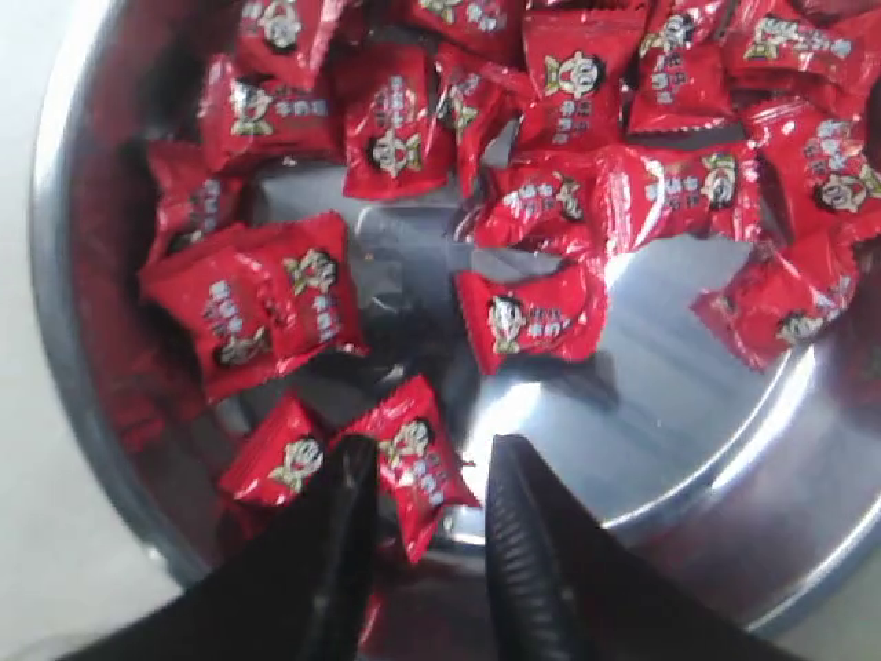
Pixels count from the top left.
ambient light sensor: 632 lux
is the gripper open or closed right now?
open

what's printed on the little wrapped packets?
a cartoon face and white characters

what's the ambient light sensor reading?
it's reading 632 lux.

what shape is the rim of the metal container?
it's curved and looks round.

How far are the tips of the gripper jaws from the steel bowl at (662, 428) (cm)? Answer in a sentence.
Distance is 10.9 cm.

